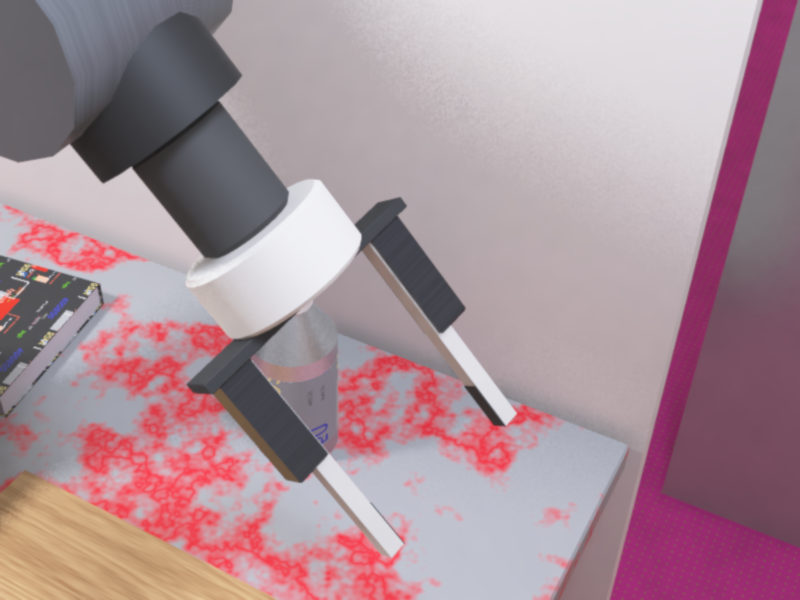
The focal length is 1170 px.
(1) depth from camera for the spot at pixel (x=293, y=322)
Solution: Around 0.801 meters
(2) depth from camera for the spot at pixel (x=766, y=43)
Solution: Around 2.971 meters
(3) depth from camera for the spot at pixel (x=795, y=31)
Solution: Around 1.317 meters
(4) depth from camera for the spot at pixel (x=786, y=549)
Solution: Around 1.790 meters
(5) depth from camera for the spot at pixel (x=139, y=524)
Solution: Around 0.831 meters
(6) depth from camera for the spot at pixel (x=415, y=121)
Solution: Around 0.824 meters
